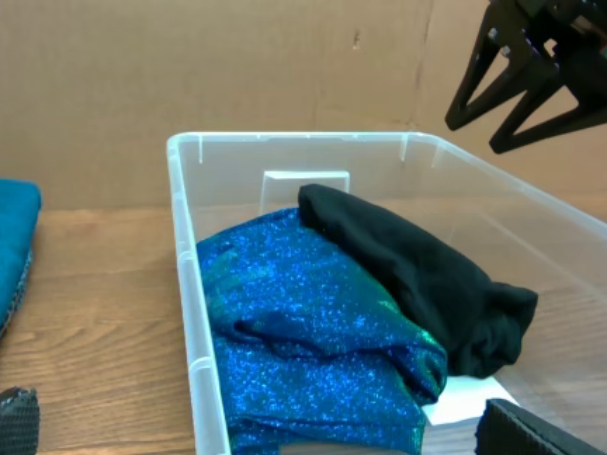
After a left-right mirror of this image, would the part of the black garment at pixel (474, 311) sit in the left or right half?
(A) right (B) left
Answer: B
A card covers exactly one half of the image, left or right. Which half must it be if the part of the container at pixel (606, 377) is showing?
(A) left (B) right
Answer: A
